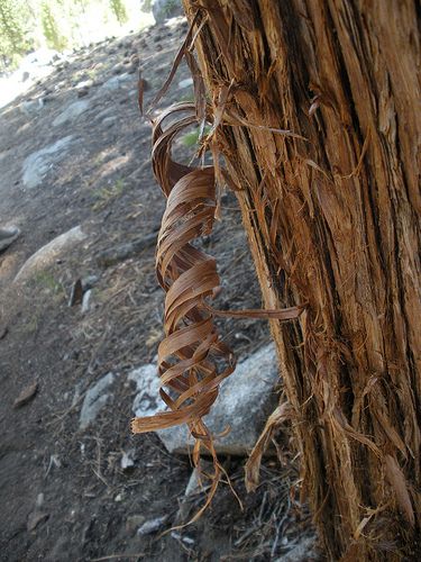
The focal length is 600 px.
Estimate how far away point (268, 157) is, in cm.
93.2
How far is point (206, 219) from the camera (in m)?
1.00
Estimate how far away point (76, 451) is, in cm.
229.3
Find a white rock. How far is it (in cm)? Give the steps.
Pixel: (228, 407)
Opposite edges: (136, 415), (276, 396)
Span in pixels = sqrt((276 - 136)**2 + (415 - 396)**2) = 141 px
Real span ~ 45.0 cm
Depth = focal length * real span / span in pixels = 600 * 45.0 / 141 = 191.5 cm
